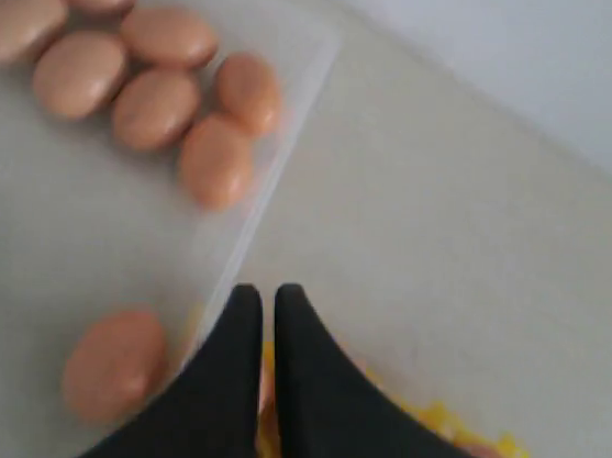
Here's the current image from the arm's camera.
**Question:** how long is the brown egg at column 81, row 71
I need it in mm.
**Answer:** 57 millimeters

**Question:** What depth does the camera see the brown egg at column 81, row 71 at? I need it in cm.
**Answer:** 29.3 centimeters

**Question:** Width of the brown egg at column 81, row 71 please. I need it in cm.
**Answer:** 4.0 centimeters

